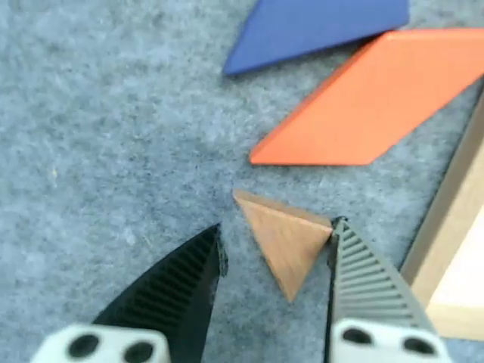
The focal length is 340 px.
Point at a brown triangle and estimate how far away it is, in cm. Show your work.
Pixel: (285, 236)
Opposite edges: (259, 247), (321, 216)
Apparent span = √((321 - 259)² + (247 - 216)²) = 69 px
Physical span ≈ 2.3 cm
Depth = focal length · physical span / apparent span = 340 · 2.3 / 69 = 11.3 cm
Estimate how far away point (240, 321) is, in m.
0.136
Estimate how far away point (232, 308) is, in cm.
13.3
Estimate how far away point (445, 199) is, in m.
0.103
